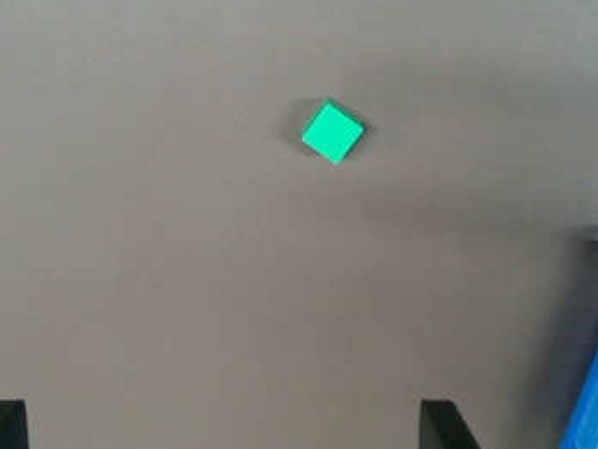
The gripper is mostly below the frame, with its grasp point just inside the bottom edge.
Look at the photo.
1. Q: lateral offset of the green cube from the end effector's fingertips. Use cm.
Right 6.2 cm
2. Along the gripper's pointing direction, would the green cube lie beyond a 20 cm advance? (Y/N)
Y
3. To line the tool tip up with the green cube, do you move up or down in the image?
Up
